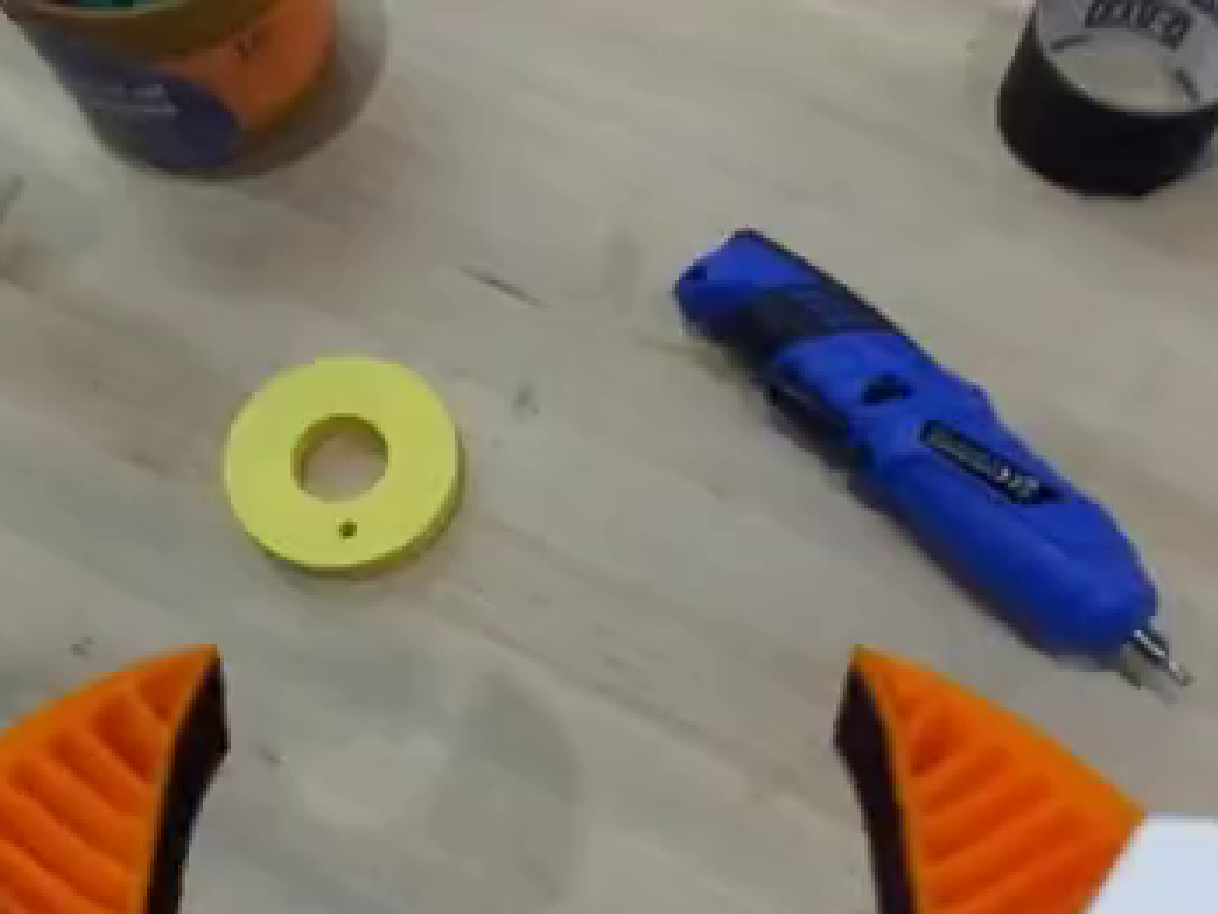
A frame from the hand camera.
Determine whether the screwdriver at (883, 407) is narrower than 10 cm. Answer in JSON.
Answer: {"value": true}
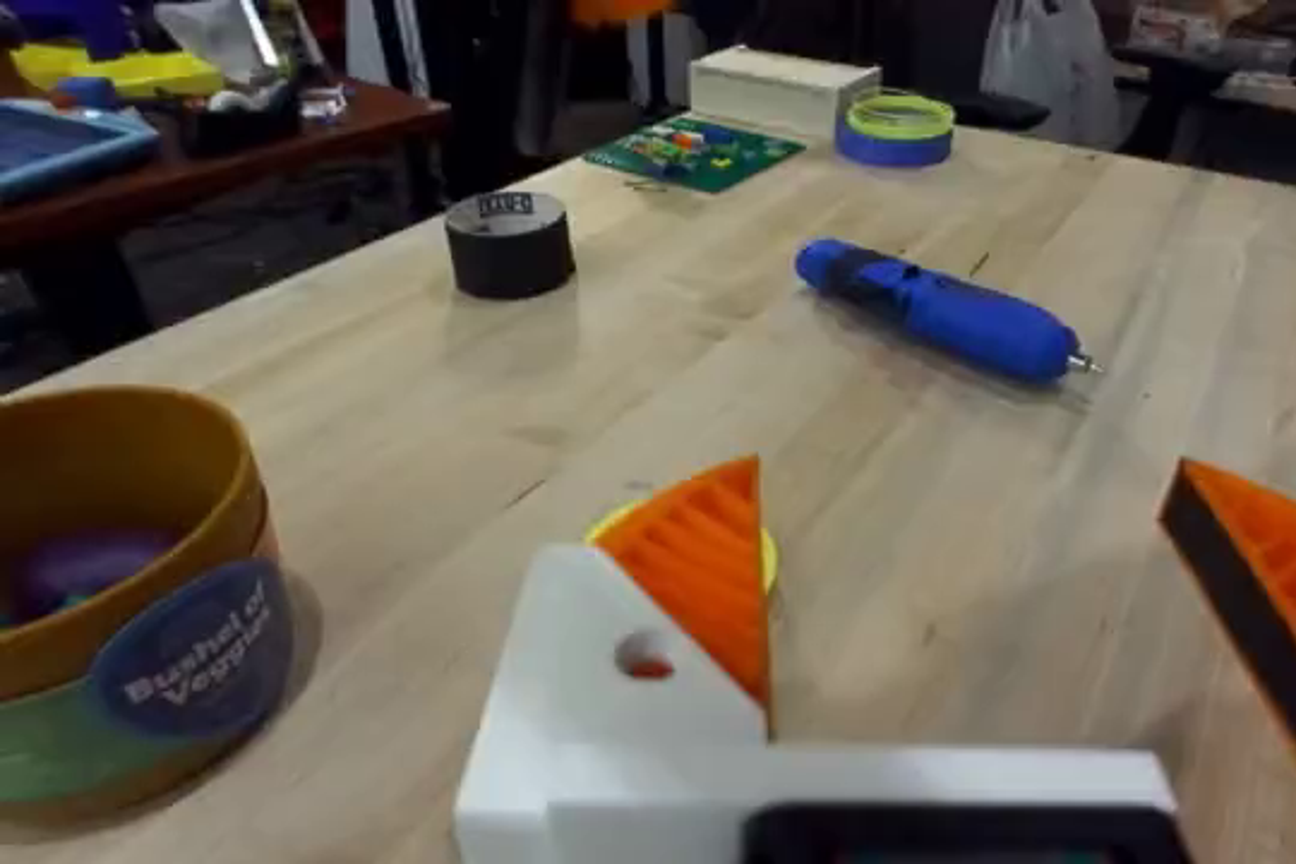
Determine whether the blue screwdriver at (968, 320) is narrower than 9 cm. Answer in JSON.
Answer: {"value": true}
